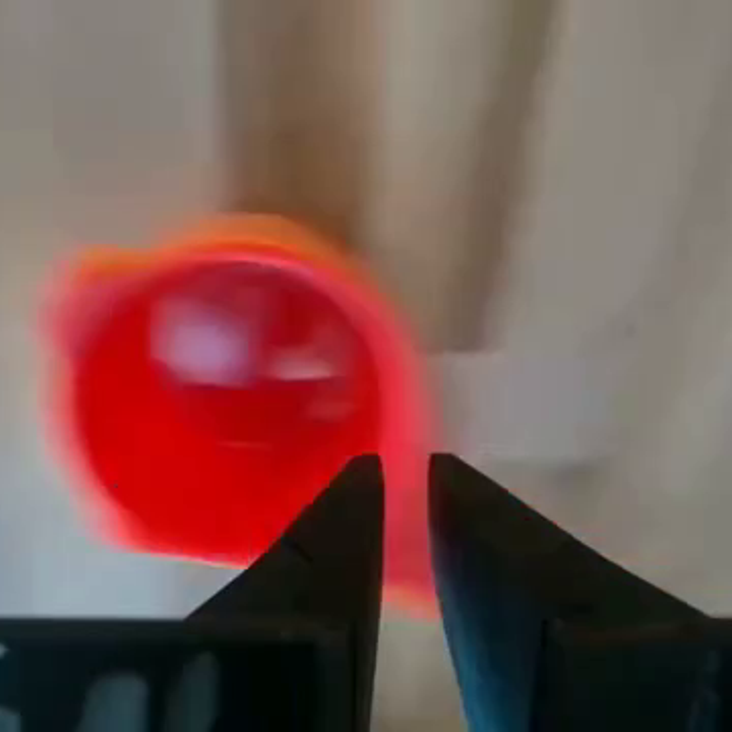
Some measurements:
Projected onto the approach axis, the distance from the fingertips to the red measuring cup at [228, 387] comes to 7.7 centimeters.
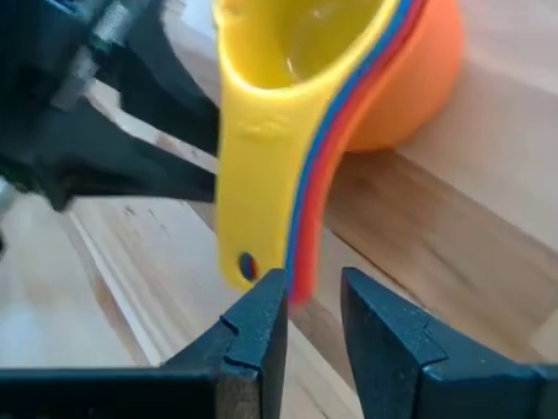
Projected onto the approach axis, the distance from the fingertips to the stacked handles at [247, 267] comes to 2.6 centimeters.
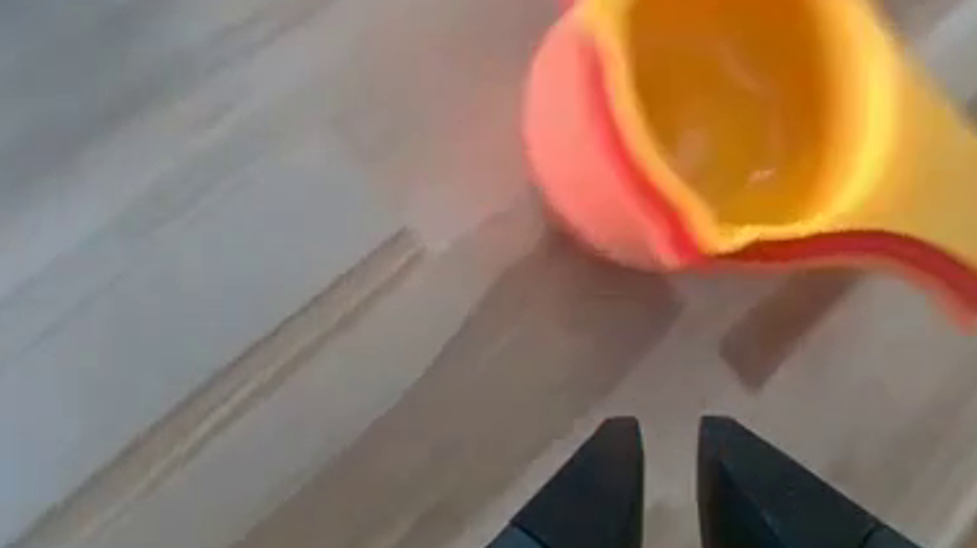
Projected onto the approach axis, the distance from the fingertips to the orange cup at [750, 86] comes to 13.0 centimeters.
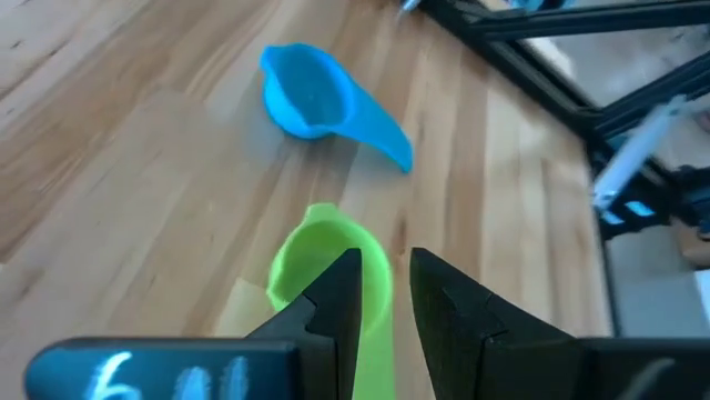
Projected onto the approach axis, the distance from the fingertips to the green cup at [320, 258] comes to 8.8 centimeters.
